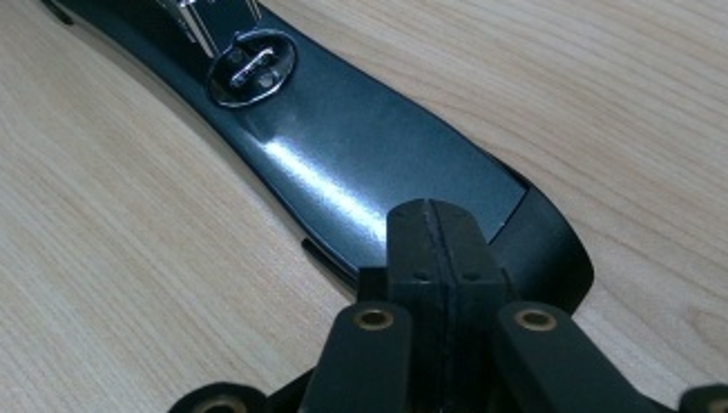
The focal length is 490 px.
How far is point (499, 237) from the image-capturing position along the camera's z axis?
0.116m

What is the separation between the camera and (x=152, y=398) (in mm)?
125

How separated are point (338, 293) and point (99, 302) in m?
0.067

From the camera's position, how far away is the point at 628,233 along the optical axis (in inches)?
4.93

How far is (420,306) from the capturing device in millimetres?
76

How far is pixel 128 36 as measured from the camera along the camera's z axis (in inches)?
6.14

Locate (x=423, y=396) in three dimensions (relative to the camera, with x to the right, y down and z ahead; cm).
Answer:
(0.9, 3.0, 7.6)

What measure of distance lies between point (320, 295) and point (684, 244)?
96 mm

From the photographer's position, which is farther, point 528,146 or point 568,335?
point 528,146

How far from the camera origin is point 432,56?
157 mm

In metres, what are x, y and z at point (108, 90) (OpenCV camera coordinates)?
(-0.087, -0.040, 0.168)

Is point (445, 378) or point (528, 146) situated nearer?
point (445, 378)

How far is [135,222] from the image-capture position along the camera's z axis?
0.146m

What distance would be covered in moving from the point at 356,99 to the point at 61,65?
0.114m

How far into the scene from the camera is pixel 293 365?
12.3cm

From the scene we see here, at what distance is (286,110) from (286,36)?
0.024 metres

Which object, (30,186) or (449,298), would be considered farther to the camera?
(30,186)
